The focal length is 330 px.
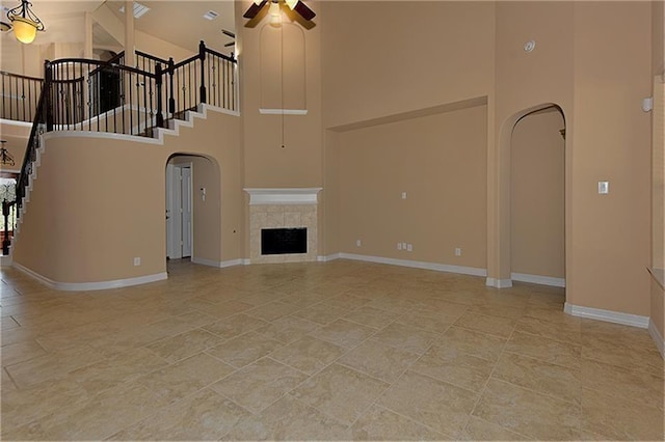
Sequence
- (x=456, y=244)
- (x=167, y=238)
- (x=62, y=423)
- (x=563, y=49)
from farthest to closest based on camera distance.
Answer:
1. (x=167, y=238)
2. (x=456, y=244)
3. (x=563, y=49)
4. (x=62, y=423)

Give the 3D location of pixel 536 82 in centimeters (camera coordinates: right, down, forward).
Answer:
(261, -178, 422)

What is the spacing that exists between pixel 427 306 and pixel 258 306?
2113 millimetres

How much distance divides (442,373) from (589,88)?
3.49m

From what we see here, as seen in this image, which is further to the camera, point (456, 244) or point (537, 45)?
point (456, 244)

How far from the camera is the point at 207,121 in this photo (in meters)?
6.29

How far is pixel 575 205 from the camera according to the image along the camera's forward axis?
3.76 m

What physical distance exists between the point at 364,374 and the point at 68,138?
519 centimetres

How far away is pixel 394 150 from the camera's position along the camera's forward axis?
678 cm

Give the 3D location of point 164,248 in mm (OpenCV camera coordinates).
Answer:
(-2875, 472, 5648)

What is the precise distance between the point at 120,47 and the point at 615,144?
1148 centimetres

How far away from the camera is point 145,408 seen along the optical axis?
6.69 ft

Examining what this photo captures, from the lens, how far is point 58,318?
3.72 metres

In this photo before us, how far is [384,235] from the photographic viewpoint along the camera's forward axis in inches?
275

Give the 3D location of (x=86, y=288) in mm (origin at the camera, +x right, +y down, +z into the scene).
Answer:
(-3614, 1001, 4848)

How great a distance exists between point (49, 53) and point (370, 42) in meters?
9.51

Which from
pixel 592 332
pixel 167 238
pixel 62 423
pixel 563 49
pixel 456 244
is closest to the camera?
pixel 62 423

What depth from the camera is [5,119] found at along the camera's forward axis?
8.37 metres

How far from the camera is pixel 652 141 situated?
3240 mm

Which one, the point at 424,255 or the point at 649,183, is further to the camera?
the point at 424,255

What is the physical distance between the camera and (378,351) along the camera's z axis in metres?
2.86

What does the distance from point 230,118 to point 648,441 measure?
23.0ft

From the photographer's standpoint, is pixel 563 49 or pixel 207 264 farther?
pixel 207 264
